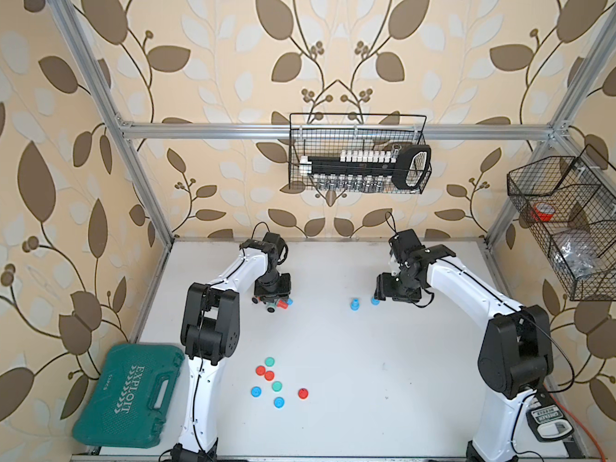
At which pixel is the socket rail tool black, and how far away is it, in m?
(405, 167), 0.851 m
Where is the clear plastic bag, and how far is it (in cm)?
(582, 263), 72.3 cm
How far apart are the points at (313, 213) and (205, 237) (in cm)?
41.7
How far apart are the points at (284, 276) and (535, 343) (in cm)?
61.2
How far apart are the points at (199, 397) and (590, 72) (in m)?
1.131
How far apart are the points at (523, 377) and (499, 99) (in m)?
0.721
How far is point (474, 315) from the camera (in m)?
0.577
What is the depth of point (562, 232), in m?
0.702
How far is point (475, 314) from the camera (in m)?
0.571
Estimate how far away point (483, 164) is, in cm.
102.6
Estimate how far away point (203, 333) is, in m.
0.612
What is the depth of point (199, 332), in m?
0.615
